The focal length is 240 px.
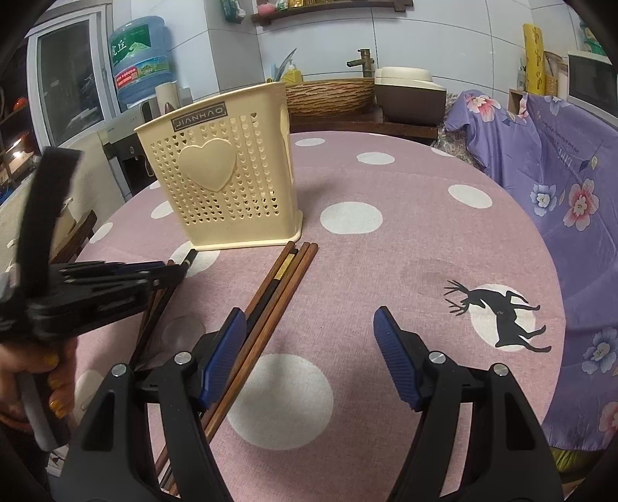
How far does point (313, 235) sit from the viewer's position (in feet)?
0.818

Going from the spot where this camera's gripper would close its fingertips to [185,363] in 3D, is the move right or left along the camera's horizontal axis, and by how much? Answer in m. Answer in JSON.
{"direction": "left", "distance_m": 0.045}

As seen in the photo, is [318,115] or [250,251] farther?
[318,115]

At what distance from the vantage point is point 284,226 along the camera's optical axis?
0.761ft

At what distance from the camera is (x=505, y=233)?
0.694 feet

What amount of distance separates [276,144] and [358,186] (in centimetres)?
17.5

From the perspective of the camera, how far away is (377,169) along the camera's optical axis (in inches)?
14.27

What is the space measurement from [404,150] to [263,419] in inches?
19.24

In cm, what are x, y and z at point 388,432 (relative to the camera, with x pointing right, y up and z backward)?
(4.6, -10.7, -10.2)

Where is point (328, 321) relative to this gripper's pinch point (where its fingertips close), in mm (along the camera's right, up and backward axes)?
(12, -17, -41)

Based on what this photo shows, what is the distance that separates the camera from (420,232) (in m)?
0.233

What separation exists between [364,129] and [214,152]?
2.052ft

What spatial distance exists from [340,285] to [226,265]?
0.116 metres

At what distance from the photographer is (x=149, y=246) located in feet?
0.914

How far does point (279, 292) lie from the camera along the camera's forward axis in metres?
0.190

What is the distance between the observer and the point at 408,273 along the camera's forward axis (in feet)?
0.635

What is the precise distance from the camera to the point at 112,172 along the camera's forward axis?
772 millimetres

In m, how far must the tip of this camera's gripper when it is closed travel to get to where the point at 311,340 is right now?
0.041

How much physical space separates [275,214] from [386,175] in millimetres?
207

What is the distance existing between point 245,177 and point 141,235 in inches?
9.60

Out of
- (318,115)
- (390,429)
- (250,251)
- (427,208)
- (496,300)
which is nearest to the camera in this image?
(390,429)

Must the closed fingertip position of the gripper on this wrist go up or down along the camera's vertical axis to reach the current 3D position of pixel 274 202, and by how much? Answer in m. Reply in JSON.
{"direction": "up", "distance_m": 0.079}

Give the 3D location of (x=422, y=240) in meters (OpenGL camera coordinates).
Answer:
(0.115, 0.009, -0.223)

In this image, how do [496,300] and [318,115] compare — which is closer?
[496,300]

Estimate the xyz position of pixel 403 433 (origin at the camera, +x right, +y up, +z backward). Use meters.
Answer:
(0.055, -0.108, -0.099)

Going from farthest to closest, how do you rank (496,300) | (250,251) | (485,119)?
(485,119), (250,251), (496,300)

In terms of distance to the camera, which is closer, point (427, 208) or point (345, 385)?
point (345, 385)
